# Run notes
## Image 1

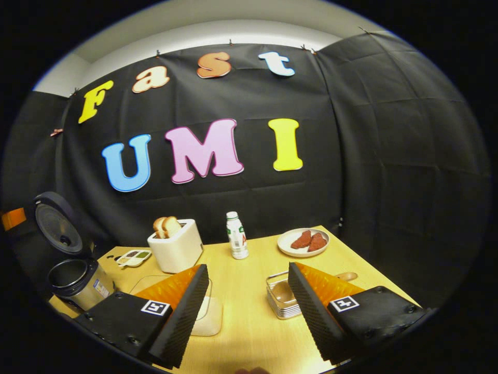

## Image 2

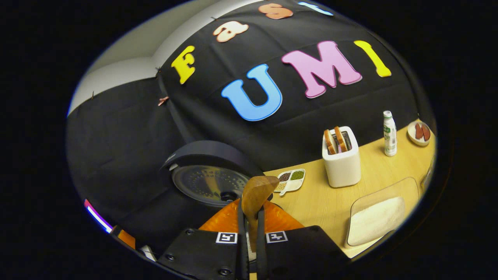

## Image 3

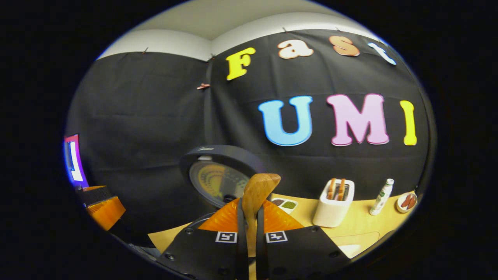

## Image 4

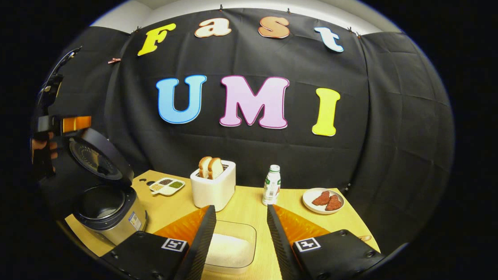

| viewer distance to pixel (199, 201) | 19.3 inches. |
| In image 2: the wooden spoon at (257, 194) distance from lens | 3.9 inches. |
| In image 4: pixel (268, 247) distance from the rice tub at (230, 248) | 4.7 inches. |
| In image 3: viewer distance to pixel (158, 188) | 31.3 inches. |
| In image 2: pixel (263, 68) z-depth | 22.4 inches. |
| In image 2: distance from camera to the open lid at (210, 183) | 9.5 inches. |
